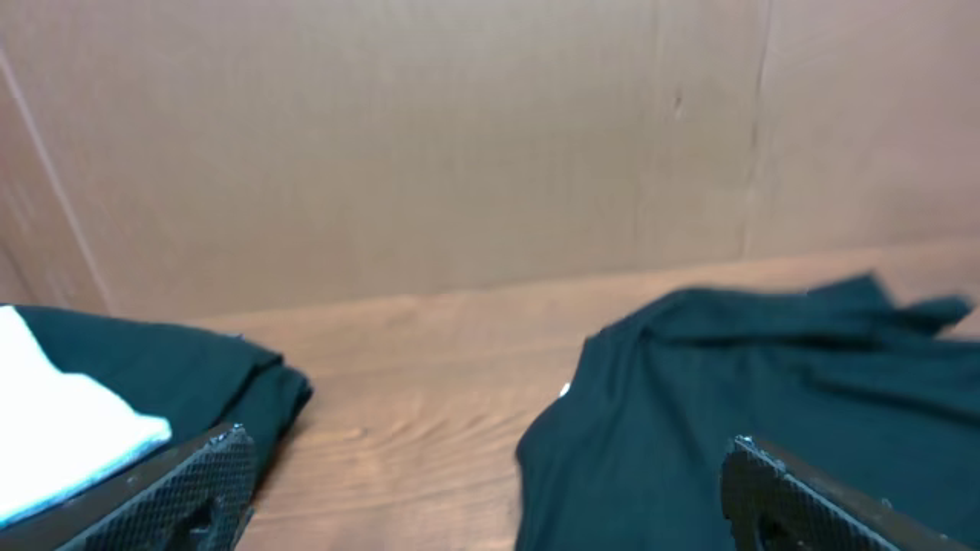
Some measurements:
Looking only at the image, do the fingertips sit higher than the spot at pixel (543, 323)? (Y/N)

N

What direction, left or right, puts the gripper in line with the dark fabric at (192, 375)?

Left

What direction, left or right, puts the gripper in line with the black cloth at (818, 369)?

Right

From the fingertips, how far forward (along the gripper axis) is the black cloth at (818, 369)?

26.5 cm

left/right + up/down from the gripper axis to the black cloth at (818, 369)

27.3 cm right / 17.8 cm down

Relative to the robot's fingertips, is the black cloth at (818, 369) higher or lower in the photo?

Higher

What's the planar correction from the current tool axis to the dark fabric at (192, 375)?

21.5 cm left / 14.8 cm down

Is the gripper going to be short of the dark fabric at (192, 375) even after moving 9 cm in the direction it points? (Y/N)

Y

